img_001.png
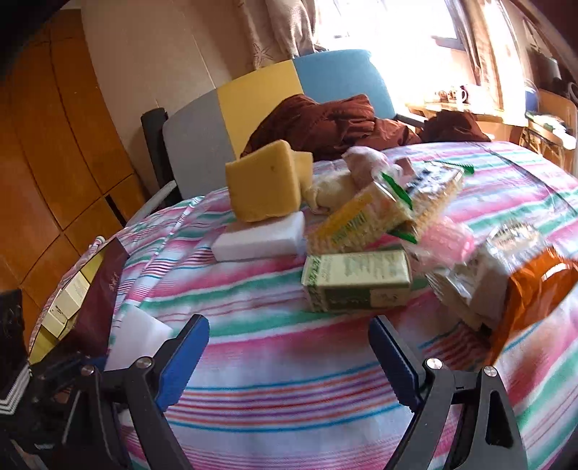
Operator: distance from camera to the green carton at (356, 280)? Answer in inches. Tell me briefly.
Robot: Around 5.3 inches.
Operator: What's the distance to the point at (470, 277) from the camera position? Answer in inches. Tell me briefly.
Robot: The camera is 3.9 inches from the point at (470, 277).
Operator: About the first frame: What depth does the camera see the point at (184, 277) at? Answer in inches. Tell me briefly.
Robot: That's 9.7 inches.
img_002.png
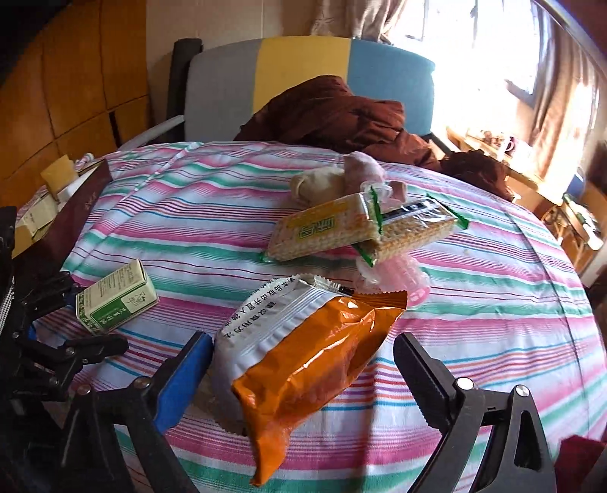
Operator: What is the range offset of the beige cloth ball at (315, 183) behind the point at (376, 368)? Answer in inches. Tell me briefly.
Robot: That's about 4.1 inches.
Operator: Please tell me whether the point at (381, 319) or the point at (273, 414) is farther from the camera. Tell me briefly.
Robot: The more distant is the point at (381, 319).
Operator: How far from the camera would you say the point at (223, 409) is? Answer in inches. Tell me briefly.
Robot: Somewhere near 3.4 inches.
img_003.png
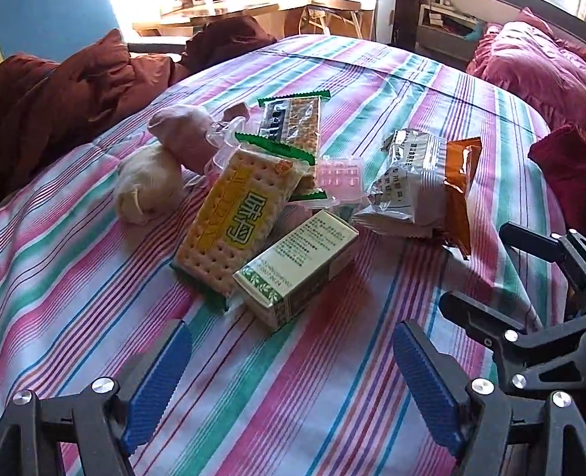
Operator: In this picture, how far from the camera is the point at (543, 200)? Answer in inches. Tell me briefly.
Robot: It's about 9.7 inches away.
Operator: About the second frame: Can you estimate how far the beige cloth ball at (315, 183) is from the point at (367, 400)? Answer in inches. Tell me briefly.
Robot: Best guess: 8.4 inches.
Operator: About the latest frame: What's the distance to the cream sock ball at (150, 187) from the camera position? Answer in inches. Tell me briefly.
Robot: The depth is 8.4 inches.
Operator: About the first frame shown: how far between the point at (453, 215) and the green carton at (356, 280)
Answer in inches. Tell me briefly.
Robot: Best guess: 6.4 inches.
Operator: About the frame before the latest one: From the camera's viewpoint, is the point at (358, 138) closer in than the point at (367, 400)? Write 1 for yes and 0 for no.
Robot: 0
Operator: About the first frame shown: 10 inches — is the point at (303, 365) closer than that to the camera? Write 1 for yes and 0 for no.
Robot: 1
